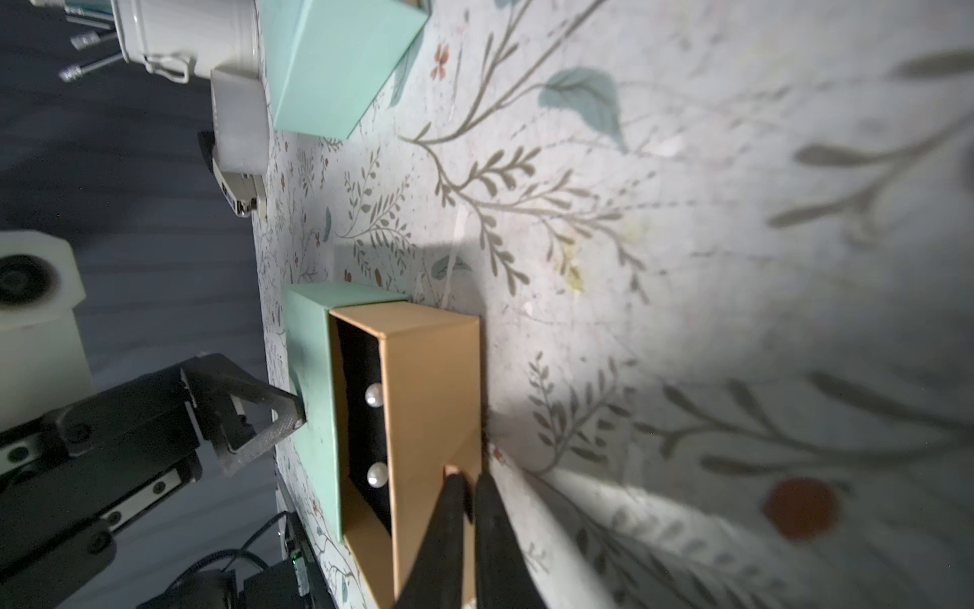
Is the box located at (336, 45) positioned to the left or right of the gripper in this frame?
left
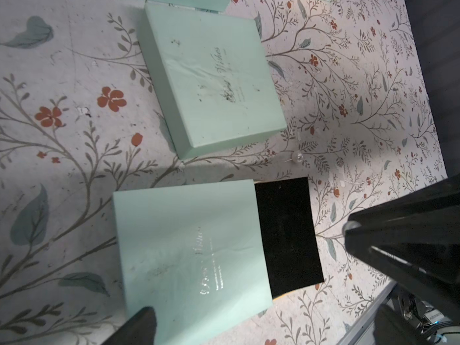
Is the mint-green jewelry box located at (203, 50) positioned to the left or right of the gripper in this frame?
left
